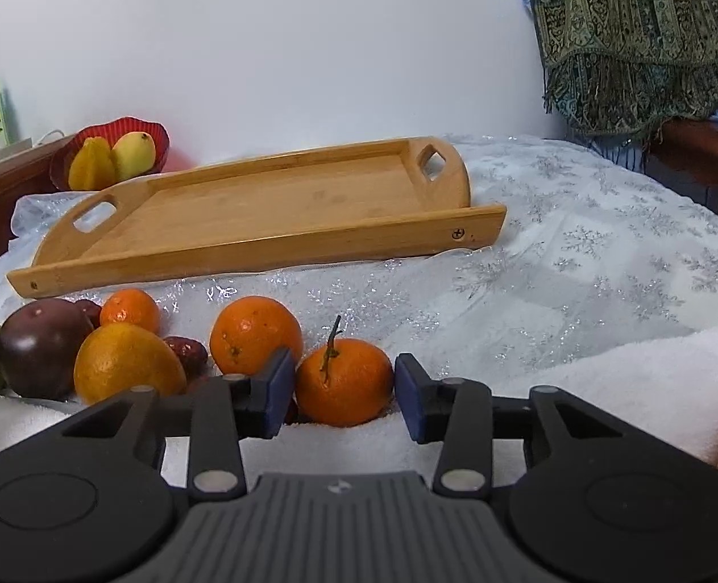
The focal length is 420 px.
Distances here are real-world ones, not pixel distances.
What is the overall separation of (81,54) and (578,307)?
93.0 cm

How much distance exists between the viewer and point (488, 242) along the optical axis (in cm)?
25.2

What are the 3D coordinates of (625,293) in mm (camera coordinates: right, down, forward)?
(149, 4, 204)

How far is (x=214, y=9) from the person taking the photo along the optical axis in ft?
2.00

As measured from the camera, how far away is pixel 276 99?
70.3cm

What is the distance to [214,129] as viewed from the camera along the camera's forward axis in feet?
2.38

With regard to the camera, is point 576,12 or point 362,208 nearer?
point 362,208

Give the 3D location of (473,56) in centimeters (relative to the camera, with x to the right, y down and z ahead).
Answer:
(21.5, -42.7, 67.2)

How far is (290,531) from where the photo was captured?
1.92 inches

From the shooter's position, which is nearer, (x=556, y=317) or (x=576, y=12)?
(x=556, y=317)

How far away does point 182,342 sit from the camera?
0.20m

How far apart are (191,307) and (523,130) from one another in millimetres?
733

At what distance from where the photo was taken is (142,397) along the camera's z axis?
8.4cm

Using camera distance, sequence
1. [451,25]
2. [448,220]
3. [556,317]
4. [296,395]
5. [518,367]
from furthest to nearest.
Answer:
[451,25] > [448,220] > [556,317] > [518,367] > [296,395]

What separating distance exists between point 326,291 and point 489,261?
99 millimetres

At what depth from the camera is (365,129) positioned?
2.425 feet

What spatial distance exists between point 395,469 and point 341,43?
724 millimetres
